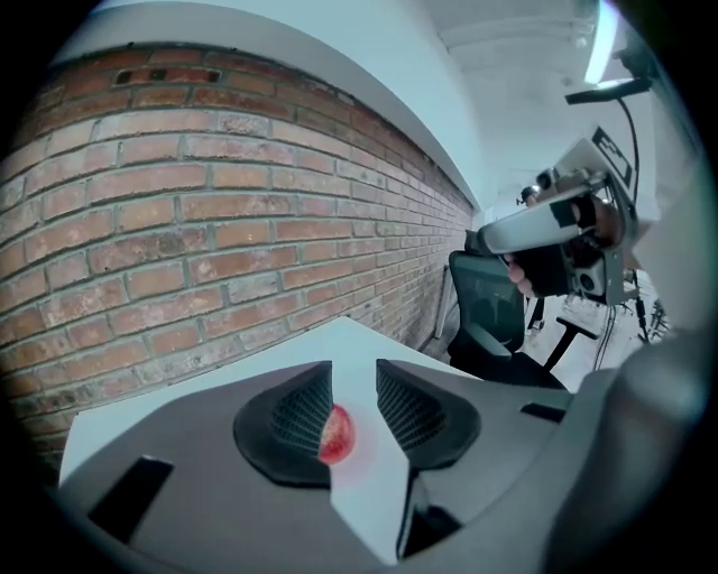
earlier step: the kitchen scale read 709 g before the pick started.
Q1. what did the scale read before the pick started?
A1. it read 709 g.

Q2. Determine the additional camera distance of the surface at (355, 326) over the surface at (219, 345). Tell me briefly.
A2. by 0.195 m

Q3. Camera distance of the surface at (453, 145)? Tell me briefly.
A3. Looks like 0.709 m.

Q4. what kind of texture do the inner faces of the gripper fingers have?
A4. they have a fine, grid-like textured surface.

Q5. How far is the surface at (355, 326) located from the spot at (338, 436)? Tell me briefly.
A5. Roughly 0.336 m.

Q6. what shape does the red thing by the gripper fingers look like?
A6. rounded, partly hidden

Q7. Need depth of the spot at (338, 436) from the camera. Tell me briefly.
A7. I'd estimate 0.144 m.

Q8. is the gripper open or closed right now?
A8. the gripper is open, with a gap between its fingers.

